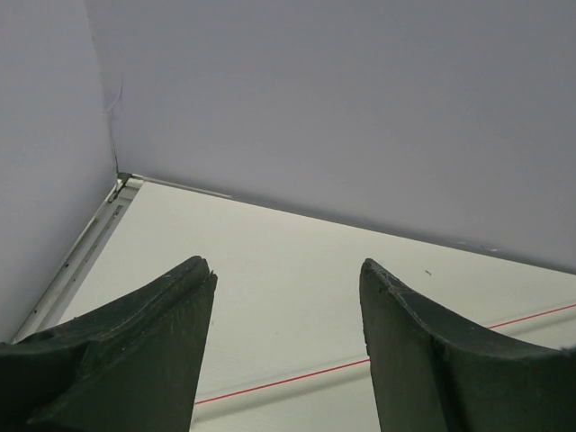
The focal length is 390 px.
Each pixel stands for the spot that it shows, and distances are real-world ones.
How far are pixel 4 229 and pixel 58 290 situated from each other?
0.439 ft

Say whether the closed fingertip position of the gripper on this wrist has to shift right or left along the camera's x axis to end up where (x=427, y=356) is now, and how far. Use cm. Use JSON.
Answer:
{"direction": "right", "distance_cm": 2.6}

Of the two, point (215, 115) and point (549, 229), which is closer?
point (215, 115)

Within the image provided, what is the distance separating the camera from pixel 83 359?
63 millimetres

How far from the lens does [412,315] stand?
3.42 inches

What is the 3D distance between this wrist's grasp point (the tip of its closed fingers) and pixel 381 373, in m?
0.056

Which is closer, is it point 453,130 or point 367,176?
point 453,130

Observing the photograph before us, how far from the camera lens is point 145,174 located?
73.1 cm

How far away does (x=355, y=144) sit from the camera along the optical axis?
61.5 centimetres

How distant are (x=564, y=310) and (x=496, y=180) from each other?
9.80 inches

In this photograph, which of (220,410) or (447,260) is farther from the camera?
(447,260)

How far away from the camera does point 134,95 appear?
615 mm

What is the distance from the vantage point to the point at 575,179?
0.595 m

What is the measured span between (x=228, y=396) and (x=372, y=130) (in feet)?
1.375

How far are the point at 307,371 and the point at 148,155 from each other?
1.489 feet

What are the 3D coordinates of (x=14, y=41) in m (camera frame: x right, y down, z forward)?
(-0.290, -0.185, 0.420)

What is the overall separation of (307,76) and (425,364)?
529 millimetres

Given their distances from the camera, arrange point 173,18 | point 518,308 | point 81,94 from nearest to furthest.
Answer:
1. point 173,18
2. point 81,94
3. point 518,308

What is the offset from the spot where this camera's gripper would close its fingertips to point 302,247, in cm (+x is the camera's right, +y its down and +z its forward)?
(2.7, 3.5, 51.8)

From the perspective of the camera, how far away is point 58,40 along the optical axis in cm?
48.6

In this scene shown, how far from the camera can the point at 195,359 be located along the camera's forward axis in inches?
4.96

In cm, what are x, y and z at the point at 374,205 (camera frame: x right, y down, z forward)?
(15.6, -1.8, 69.7)

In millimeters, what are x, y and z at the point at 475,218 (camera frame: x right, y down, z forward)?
(332, 4, 681)

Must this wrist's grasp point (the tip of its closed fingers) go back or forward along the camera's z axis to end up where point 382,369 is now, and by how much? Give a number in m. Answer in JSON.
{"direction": "back", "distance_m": 0.044}

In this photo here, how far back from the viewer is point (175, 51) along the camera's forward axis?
55.5cm

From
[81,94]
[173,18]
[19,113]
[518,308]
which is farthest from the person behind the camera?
[518,308]

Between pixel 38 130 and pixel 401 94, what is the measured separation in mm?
476
